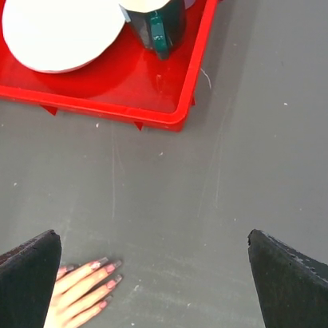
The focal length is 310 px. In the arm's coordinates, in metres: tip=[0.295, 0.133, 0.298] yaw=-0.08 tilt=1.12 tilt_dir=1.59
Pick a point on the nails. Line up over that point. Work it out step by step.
Nails: pixel (109, 267)
Spot straight below the gripper: (198, 257)
Gap right in the picture ~ -0.120 m
Gap up in the picture ~ -0.014 m
Picture right, in the arm's axes = (cos(yaw), sin(yaw)) = (cos(-0.08), sin(-0.08)) = (0.997, -0.080)
Picture up, in the arm's axes = (-sin(yaw), cos(yaw)) = (0.080, 0.997)
Move = gap right * picture right + gap up * picture up = -0.120 * (0.997, -0.080) + (-0.014) * (0.080, 0.997) = (-0.121, -0.004) m
New position = tip + move = (0.295, 0.133) + (-0.121, -0.004) = (0.174, 0.129) m
Distance to move = sqrt((-0.121)**2 + (-0.004)**2) = 0.121 m
Lined up already (within 0.02 m)? 0.121 >= 0.02, so no
